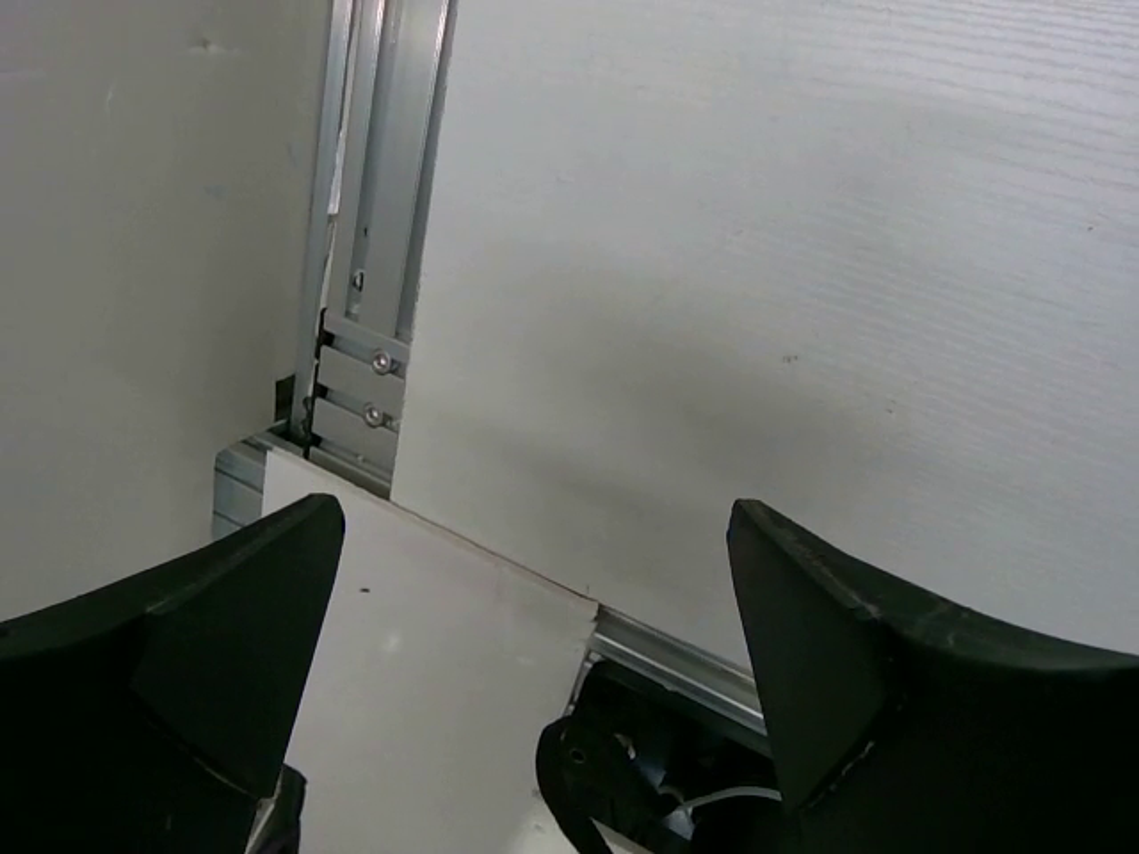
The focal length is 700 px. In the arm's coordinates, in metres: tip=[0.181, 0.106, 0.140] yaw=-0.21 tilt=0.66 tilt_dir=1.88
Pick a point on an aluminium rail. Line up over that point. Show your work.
Aluminium rail: pixel (365, 230)
Going straight down, the gripper lands at: (672, 373)
Error right in the picture ~ -0.150 m
Error up in the picture ~ 0.050 m
Picture right, in the arm's axes = (cos(yaw), sin(yaw)) = (cos(-0.21), sin(-0.21)) = (0.978, -0.208)
Picture up, in the arm's axes = (-sin(yaw), cos(yaw)) = (0.208, 0.978)
Move = error right * picture right + error up * picture up = -0.150 * (0.978, -0.208) + 0.050 * (0.208, 0.978) = (-0.136, 0.080) m
Goal = tip + move = (0.181, 0.106) + (-0.136, 0.080) = (0.045, 0.186) m
Length of the move = sqrt((-0.136)**2 + 0.080**2) = 0.158 m
Lined up before the move (within 0.02 m)? 0.158 >= 0.02, so no
